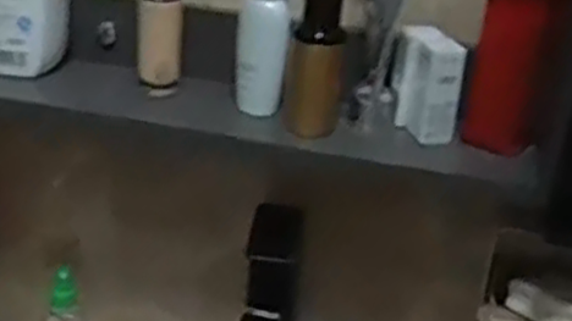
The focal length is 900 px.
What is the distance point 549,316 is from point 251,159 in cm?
27.0

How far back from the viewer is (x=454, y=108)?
64.5 cm

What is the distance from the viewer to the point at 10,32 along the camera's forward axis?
696 mm

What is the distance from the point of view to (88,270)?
88.0 cm

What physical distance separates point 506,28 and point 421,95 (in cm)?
7.8

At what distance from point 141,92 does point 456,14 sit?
25.0cm

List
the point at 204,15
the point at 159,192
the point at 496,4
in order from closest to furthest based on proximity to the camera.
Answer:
1. the point at 496,4
2. the point at 204,15
3. the point at 159,192

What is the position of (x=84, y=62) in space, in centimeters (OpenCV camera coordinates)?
(-16.6, -8.1, 73.9)

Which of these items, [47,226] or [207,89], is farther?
[47,226]

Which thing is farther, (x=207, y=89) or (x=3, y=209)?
(x=3, y=209)

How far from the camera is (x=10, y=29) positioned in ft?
2.282

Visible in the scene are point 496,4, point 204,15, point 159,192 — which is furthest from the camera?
point 159,192

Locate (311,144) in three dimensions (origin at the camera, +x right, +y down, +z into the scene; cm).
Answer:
(1.8, -1.1, 65.1)

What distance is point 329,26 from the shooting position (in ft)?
2.079

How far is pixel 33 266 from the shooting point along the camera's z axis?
0.880 m

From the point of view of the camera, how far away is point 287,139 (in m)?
0.649

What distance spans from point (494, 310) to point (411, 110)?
0.587 ft

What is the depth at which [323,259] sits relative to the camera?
795 mm

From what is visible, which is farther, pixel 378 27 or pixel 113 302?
pixel 113 302

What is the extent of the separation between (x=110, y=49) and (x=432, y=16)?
0.266 m

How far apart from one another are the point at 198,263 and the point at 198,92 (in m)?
0.210

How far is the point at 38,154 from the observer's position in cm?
83.9

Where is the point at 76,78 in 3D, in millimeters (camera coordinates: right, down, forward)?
(-170, -66, 725)
